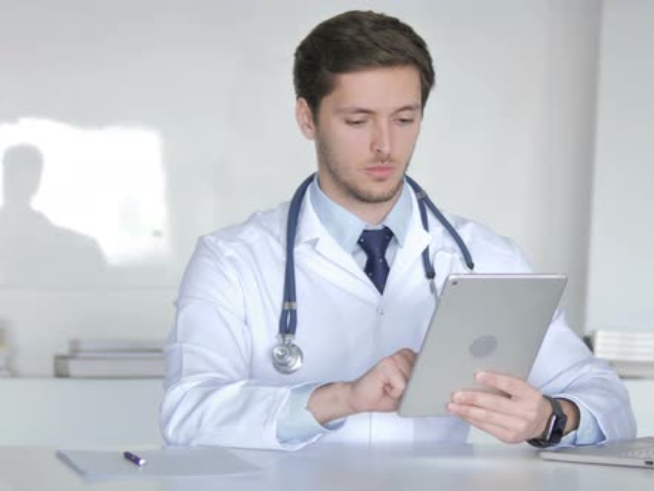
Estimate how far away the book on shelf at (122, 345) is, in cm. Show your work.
Endpoints: (68, 346), (164, 346)
True span ≈ 30.8 cm
Apparent span = 164 - 68 = 96 px
Focal length ≈ 1390 px
Distance = focal length * true span / apparent span = 1390 * 30.8 / 96 = 446.0 cm
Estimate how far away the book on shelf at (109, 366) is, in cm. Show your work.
Endpoints: (53, 366), (164, 368)
True span ≈ 35.1 cm
Apparent span = sqrt((164 - 53)^2 + (368 - 366)^2) = 111 px
Distance = focal length * true span / apparent span = 1390 * 35.1 / 111 = 439.5 cm
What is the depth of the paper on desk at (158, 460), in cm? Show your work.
Endpoints: (65, 464), (247, 460)
True span ≈ 26.3 cm
Apparent span = sqrt((247 - 65)^2 + (464 - 460)^2) = 182 px
Distance = focal length * true span / apparent span = 1390 * 26.3 / 182 = 200.9 cm
